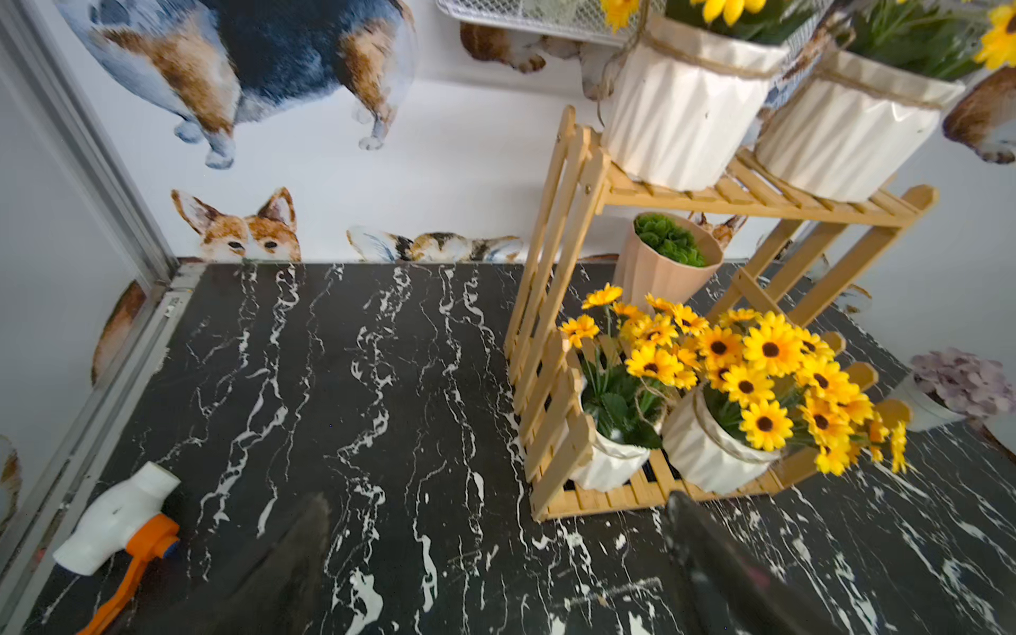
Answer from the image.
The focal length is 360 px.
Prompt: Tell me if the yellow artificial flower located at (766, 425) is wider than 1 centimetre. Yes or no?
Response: Yes.

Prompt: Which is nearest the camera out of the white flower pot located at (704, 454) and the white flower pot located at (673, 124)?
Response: The white flower pot located at (673, 124).

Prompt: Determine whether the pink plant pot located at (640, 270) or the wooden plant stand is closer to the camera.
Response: The wooden plant stand.

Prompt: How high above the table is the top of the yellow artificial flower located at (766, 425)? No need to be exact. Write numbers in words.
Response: Sixteen centimetres.

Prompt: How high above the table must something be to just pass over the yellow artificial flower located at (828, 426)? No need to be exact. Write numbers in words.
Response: Seventeen centimetres.

